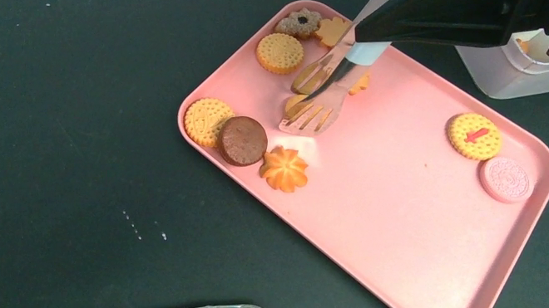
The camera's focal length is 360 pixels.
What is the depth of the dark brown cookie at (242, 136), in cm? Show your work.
Real size ≈ 4.3 cm
Edges: (242, 116), (242, 165)
Size in the image = 165 - 116 = 49 px
Depth = focal length · real size / size in the image = 360 · 4.3 / 49 = 31.6 cm
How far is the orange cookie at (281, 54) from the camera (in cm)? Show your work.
Real size ≈ 4.7 cm
Edges: (258, 46), (302, 61)
Size in the image = √((302 - 258)² + (61 - 46)²) = 46 px
Depth = focal length · real size / size in the image = 360 · 4.7 / 46 = 36.8 cm
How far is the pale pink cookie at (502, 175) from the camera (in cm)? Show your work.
Real size ≈ 4.2 cm
Edges: (495, 157), (514, 202)
Size in the image = √((514 - 495)² + (202 - 157)²) = 49 px
Depth = focal length · real size / size in the image = 360 · 4.2 / 49 = 30.9 cm
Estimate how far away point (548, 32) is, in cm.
16.6
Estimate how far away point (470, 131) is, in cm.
34.1
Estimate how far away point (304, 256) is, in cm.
30.2
